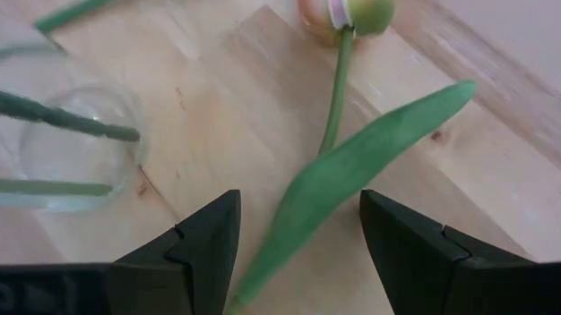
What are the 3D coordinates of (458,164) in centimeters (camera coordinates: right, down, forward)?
(7.0, 0.3, 11.5)

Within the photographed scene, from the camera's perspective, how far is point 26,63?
0.137 m

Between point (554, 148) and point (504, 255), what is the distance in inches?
3.23

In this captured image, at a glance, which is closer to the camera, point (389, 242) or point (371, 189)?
point (389, 242)

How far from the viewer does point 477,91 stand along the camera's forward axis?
11.9cm

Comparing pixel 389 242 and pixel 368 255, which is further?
pixel 368 255

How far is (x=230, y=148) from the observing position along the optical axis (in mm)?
123

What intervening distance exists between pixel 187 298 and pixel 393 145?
0.259 ft

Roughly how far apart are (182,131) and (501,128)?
0.429 feet

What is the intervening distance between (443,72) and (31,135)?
18.1cm

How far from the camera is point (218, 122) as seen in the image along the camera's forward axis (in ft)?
0.410

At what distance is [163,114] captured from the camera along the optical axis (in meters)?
0.127

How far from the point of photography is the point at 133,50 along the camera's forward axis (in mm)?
134

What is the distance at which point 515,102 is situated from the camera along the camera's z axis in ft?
0.387

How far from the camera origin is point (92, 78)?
133mm

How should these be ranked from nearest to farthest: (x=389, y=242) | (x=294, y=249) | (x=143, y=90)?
1. (x=389, y=242)
2. (x=294, y=249)
3. (x=143, y=90)

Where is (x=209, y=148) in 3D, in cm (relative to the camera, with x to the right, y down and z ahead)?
(-3.0, -0.4, 12.3)

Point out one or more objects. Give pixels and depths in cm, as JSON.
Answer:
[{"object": "pink tulip", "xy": [348, 10], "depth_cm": 10.3}]
